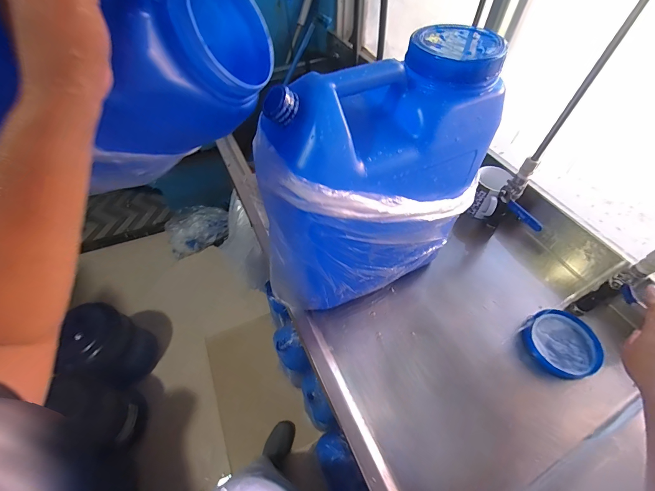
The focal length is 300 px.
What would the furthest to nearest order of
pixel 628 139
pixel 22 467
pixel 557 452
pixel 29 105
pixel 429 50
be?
pixel 22 467
pixel 628 139
pixel 557 452
pixel 429 50
pixel 29 105

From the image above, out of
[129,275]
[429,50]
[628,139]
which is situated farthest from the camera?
[129,275]

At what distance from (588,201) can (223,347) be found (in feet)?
5.121

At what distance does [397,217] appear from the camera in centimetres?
40.2

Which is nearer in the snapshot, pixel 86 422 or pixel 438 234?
pixel 438 234

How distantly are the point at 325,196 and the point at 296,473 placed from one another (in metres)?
1.228

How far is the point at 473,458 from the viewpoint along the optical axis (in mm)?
480

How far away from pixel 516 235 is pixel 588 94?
0.338 meters

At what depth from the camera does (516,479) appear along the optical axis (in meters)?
0.456

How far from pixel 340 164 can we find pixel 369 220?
3.56 inches

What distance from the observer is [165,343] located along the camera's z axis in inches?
59.72

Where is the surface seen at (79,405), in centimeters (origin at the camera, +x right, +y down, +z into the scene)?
(-93.7, 60.4, 113.8)

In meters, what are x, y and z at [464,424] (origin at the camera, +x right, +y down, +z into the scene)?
(0.232, 0.303, 0.506)

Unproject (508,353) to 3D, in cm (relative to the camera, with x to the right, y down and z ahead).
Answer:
(34.1, 20.4, 56.5)

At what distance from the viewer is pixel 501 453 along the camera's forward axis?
47.9 cm

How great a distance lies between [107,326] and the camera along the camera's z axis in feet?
3.871

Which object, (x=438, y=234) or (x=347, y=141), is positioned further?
(x=438, y=234)

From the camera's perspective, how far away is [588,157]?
659 mm

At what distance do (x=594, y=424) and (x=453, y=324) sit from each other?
25.7 cm

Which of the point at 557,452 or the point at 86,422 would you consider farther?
the point at 86,422

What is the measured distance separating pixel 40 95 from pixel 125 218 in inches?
83.80

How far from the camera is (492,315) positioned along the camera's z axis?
614 millimetres

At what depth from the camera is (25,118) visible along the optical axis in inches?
7.96
